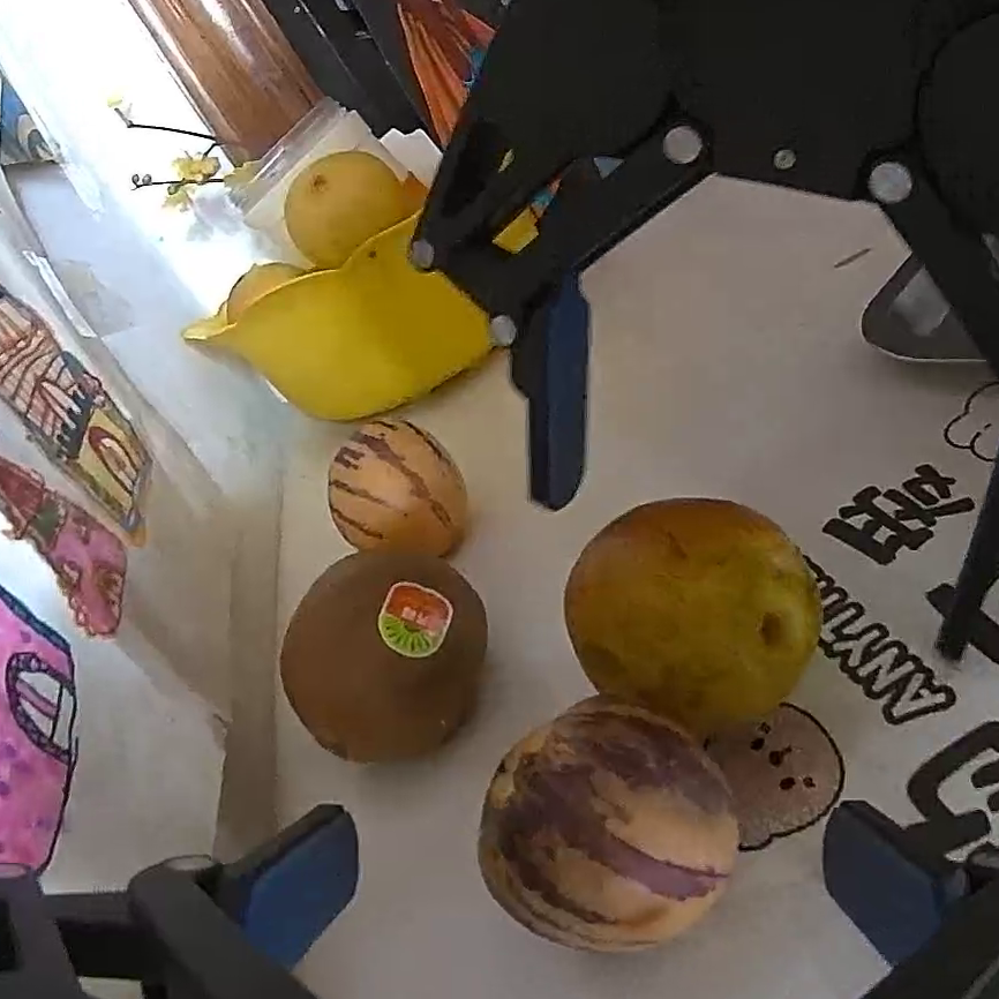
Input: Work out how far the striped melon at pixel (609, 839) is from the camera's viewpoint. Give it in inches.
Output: 5.3 in
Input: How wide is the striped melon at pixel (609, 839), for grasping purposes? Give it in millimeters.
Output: 45 mm
